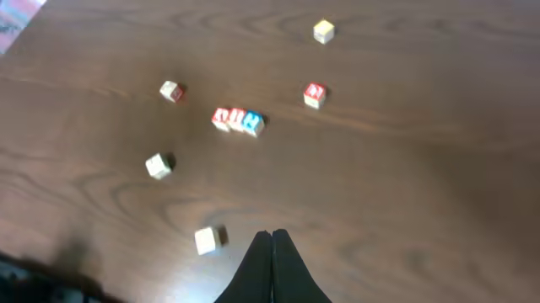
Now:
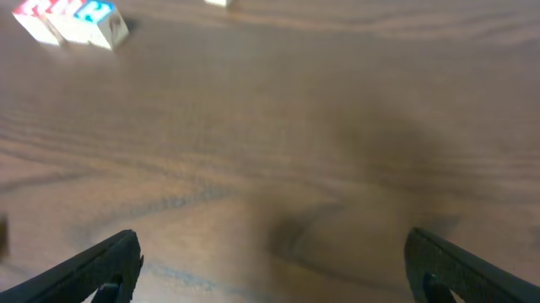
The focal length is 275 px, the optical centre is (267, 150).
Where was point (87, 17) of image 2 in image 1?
[248, 124]
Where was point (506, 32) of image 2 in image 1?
[492, 139]
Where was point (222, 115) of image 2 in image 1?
[316, 183]
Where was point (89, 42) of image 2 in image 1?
[244, 130]
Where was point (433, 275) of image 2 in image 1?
on the gripper
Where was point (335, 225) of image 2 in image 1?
[368, 246]
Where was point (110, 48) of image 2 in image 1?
[255, 135]
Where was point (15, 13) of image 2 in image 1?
[213, 119]
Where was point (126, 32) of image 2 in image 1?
[264, 126]
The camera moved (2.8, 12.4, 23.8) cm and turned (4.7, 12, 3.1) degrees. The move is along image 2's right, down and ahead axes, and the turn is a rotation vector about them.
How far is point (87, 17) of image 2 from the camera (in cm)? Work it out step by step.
Match in image 1: (248, 124)
Lens distortion: small
Without the rotation = (248, 124) rotated by (-4.7, -12, -3.1) degrees = (188, 149)
Disparity in y = 149 - 17 = 132 px
Pixels from centre = 149 - 150 = -1 px
Depth = (focal length × move down - pixels from centre × move ahead) / disparity = (275 × 12.4 - (-1) × 23.8) / 132 = (3410 - (-23.8)) / 132 = 3433.8 / 132 = 26.0 cm
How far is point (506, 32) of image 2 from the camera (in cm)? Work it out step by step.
Match in image 1: (492, 139)
Lens distortion: small
Without the rotation = (492, 139) rotated by (-4.7, -12, -3.1) degrees = (408, 152)
Disparity in y = 152 - 32 = 120 px
Pixels from centre = 152 - 150 = 2 px
Depth = (focal length × move down - pixels from centre × move ahead) / disparity = (275 × 12.4 - 2 × 23.8) / 120 = (3410 - 47.6) / 120 = 3362.4 / 120 = 28.0 cm
